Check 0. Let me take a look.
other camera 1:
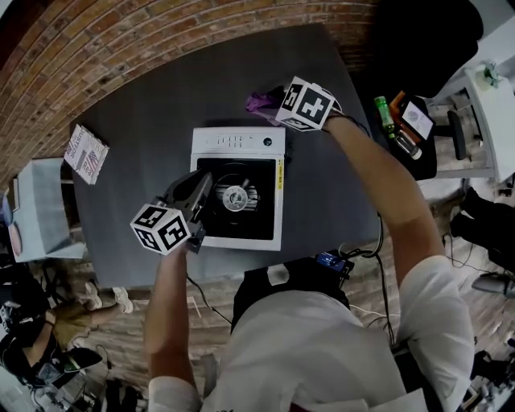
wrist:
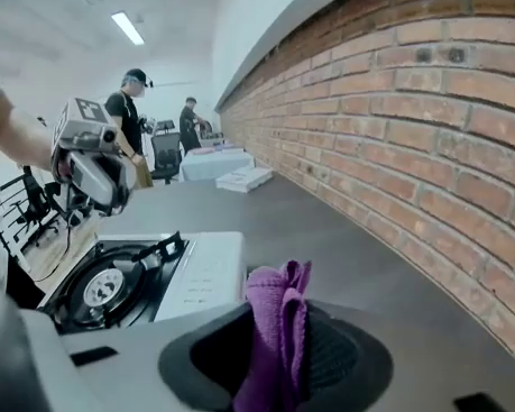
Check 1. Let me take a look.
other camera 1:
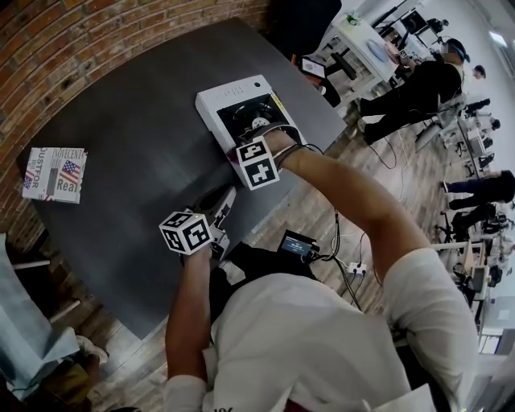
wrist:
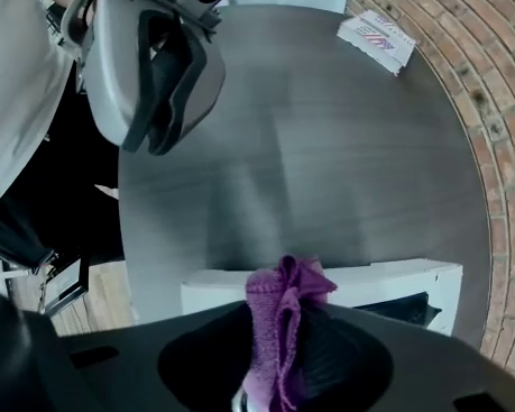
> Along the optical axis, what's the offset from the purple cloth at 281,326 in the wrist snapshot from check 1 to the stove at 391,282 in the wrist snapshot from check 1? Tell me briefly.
About 4.3 centimeters further away.
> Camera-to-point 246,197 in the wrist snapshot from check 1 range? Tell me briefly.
About 21.6 centimeters from the camera.
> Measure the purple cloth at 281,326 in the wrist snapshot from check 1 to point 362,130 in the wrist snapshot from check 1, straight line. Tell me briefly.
Around 29.6 centimeters.
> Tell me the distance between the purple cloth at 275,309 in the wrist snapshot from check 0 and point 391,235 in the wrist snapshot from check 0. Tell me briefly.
About 41.2 centimeters.
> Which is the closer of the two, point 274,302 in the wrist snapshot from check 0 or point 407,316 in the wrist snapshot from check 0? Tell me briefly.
Looks like point 274,302 in the wrist snapshot from check 0.
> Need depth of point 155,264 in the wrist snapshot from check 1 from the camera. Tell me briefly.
About 20.0 centimeters.
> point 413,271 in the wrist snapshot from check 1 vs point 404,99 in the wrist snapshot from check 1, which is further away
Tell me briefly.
The more distant is point 404,99 in the wrist snapshot from check 1.
